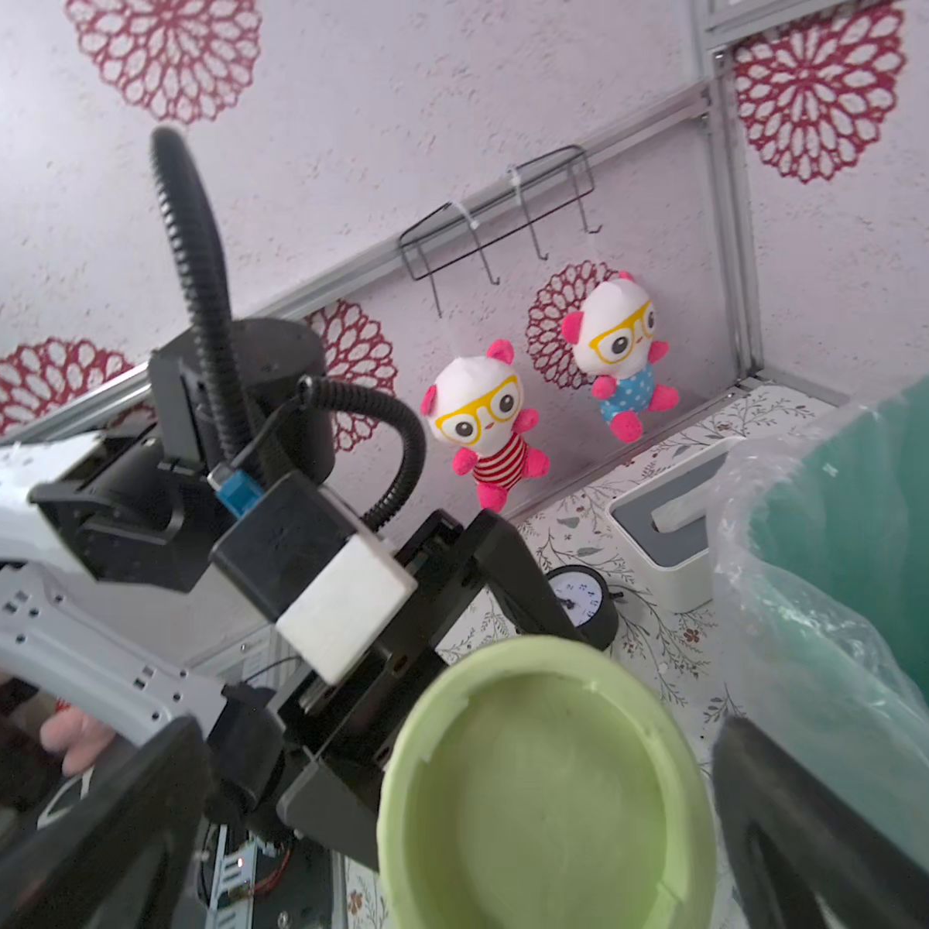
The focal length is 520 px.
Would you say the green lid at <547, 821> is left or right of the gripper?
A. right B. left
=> A
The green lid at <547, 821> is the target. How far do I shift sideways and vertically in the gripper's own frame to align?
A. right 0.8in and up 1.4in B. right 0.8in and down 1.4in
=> B
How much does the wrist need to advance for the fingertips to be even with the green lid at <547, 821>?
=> 0.4in
